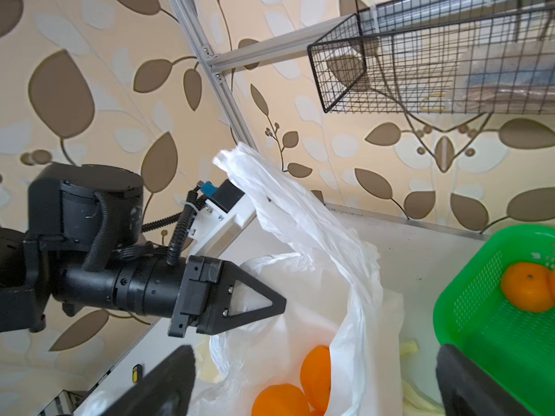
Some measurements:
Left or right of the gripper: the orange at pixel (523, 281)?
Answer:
Right, as far as I can tell.
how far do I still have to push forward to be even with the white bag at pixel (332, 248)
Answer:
Approx. 12.0 centimetres.
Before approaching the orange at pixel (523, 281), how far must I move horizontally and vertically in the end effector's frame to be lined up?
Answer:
To center the orange at pixel (523, 281) on the tool axis, the gripper moves 33.1 centimetres to the right and 17.1 centimetres down.
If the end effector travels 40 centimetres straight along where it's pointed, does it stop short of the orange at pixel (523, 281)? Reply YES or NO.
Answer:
NO
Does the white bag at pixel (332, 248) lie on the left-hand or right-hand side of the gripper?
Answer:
Right!
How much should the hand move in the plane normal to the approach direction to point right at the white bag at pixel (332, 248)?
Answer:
It's 1.6 centimetres to the right and 3.0 centimetres down.
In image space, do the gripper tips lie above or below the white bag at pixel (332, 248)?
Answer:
The gripper tips appear below the white bag at pixel (332, 248) in the photo.
